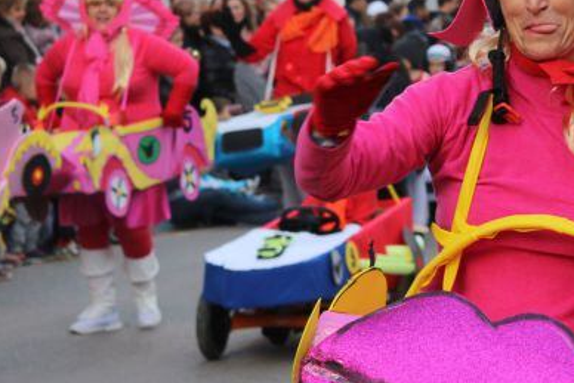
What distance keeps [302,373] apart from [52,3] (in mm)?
6941

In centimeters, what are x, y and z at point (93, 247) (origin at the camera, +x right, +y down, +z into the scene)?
(-107, 31, 931)

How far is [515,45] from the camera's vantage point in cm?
368

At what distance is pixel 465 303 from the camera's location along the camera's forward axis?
3322mm

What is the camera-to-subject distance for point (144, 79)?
9.29 metres

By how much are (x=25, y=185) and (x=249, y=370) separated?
1484 millimetres

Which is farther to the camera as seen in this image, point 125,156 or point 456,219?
point 125,156

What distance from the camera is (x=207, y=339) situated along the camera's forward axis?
8.56 metres

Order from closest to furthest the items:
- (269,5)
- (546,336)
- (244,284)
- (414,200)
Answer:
(546,336) < (244,284) < (414,200) < (269,5)

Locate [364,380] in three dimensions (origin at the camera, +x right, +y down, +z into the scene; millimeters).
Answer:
(155, 377, 3335)

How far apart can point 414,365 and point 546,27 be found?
2.70ft

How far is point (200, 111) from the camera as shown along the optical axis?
49.2 ft

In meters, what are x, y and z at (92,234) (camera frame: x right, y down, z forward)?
(-1.08, 0.24, 9.29)

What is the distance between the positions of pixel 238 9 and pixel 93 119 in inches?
258

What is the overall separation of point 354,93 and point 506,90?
23.3 inches

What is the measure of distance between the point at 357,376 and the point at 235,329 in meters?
5.52

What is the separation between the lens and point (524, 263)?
11.6 ft

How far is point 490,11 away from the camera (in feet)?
12.2

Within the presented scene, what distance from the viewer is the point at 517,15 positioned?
11.9 feet

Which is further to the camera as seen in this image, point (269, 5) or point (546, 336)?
point (269, 5)

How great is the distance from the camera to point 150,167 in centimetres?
927

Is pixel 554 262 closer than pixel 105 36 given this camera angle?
Yes

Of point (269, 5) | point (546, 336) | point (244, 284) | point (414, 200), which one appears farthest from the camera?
point (269, 5)
